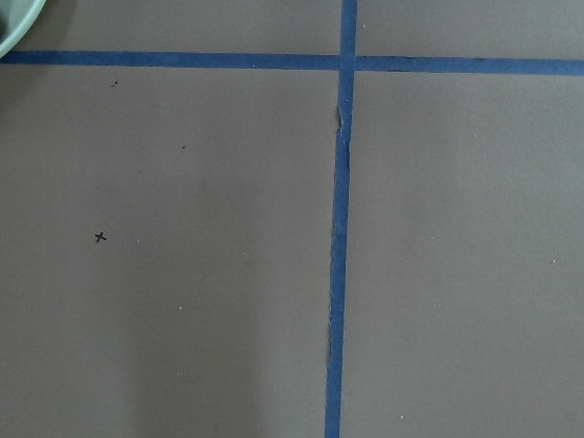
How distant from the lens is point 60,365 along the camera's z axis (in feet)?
1.103

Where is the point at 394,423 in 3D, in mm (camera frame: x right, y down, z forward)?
(70, 141, 329)

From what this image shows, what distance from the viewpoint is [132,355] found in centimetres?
33.5

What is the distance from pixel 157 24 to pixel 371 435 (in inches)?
12.61

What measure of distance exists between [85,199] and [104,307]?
77mm

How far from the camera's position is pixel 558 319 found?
0.327 m

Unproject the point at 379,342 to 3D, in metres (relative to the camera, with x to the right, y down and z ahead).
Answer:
(0.060, 0.085, 0.330)

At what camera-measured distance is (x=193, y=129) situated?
1.095ft

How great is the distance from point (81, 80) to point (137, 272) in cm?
14.0

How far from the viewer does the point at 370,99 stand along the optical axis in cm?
33.0

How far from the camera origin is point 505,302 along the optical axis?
32.8 centimetres

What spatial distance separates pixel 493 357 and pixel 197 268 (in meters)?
0.212

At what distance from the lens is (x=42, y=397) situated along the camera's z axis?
13.25 inches

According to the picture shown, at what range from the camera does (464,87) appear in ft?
1.078

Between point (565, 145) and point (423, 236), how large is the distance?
11.3cm

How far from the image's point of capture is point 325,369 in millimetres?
331

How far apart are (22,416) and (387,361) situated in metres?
0.261

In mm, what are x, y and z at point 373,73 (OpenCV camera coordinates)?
(55, -99, 330)
